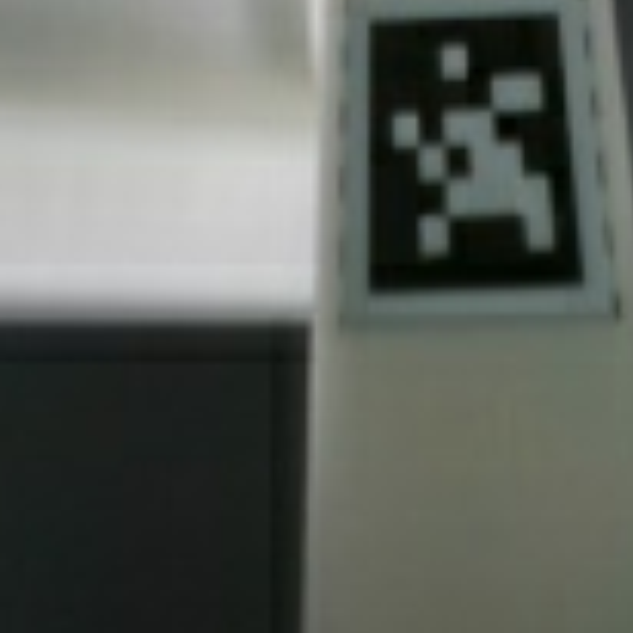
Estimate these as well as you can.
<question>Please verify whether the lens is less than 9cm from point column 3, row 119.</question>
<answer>no</answer>
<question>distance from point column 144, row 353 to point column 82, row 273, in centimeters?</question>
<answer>4.7</answer>
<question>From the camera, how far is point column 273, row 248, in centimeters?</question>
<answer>22.5</answer>
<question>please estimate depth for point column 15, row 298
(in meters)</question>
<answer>0.225</answer>
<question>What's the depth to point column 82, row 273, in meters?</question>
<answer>0.223</answer>
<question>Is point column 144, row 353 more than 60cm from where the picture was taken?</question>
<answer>no</answer>
